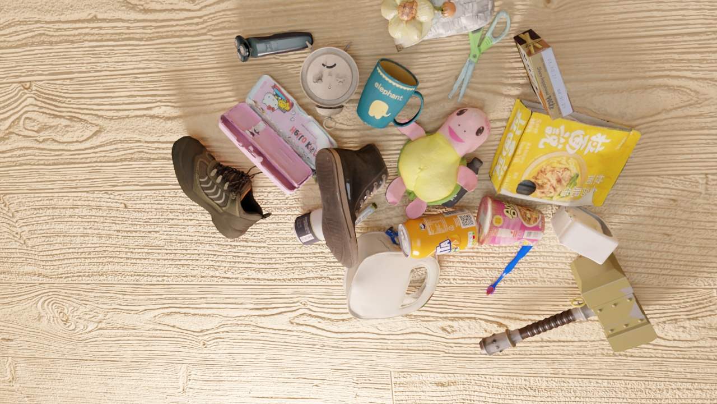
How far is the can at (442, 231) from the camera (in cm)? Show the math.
Edges: (399, 241), (477, 226)
Real span across the line of sight ≈ 15.5 cm
Apparent span = √((477 − 399)² + (241 − 226)²) = 79 px
Focal length ≈ 510 px
Depth = focal length × real span ÷ apparent span = 510 × 15.5 ÷ 79 = 100.1 cm
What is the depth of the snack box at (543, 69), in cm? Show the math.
Edges: (528, 30), (561, 117)
Real span across the line of sight ≈ 14.7 cm
Apparent span = √((561 − 528)² + (117 − 30)²) = 93 px
Depth = focal length × real span ÷ apparent span = 510 × 14.7 ÷ 93 = 80.6 cm
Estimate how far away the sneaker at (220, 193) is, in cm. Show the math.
Edges: (177, 140), (253, 224)
Real span across the line of sight ≈ 22.8 cm
Apparent span = √((253 − 177)² + (224 − 140)²) = 113 px
Depth = focal length × real span ÷ apparent span = 510 × 22.8 ÷ 113 = 102.9 cm
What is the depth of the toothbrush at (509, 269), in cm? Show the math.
Edges: (528, 245), (486, 294)
Real span across the line of sight ≈ 13.4 cm
Apparent span = √((528 − 486)² + (294 − 245)²) = 65 px
Depth = focal length × real span ÷ apparent span = 510 × 13.4 ÷ 65 = 105.1 cm
